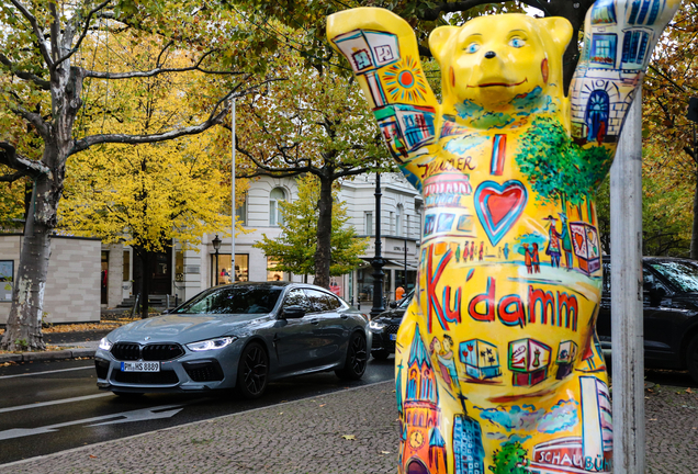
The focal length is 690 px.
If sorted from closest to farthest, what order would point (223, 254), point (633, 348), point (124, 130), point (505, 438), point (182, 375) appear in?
1. point (505, 438)
2. point (633, 348)
3. point (182, 375)
4. point (124, 130)
5. point (223, 254)

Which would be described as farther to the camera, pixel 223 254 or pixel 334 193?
pixel 223 254

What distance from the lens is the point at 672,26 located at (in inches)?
448

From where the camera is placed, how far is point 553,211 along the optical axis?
2.39 metres

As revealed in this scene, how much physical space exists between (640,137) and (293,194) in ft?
113

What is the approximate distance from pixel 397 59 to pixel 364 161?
55.7 ft

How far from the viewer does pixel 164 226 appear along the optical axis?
74.9ft

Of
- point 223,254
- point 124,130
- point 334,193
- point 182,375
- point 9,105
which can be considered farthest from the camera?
point 223,254

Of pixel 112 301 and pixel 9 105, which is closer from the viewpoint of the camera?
pixel 9 105

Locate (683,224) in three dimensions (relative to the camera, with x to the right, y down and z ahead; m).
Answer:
(16.42, -0.62, 33.75)

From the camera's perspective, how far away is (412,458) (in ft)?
8.30

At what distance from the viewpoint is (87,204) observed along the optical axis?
22.6 meters

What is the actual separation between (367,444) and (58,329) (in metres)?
16.7

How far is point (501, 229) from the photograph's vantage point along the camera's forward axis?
7.71ft

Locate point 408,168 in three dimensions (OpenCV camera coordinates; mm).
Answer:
(239, -274, 2748)

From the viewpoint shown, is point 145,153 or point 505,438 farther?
point 145,153

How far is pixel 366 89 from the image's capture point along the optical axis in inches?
108

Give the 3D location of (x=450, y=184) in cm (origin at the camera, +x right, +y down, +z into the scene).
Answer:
(37, -19, 250)

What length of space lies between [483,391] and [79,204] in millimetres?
22354

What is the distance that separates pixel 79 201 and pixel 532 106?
71.1 feet

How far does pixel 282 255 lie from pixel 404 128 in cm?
2867

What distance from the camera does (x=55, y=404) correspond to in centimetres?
827

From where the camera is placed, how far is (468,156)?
251 centimetres
